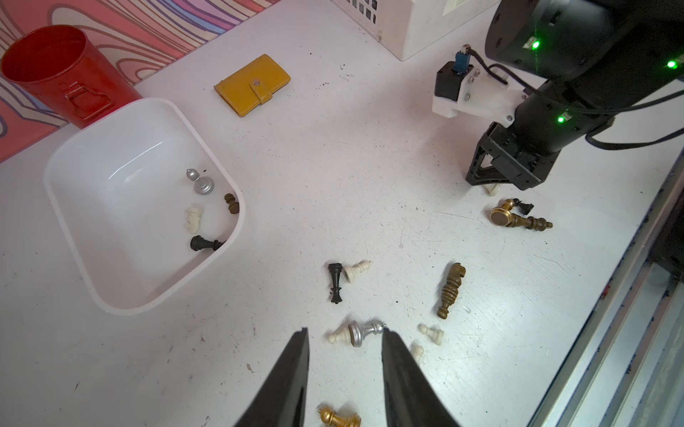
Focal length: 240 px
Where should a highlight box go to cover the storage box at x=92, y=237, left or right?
left

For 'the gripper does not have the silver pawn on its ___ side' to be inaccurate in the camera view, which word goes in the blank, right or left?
left

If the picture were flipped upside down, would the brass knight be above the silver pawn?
yes

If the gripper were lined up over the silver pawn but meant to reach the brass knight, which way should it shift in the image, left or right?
right

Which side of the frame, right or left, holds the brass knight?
right

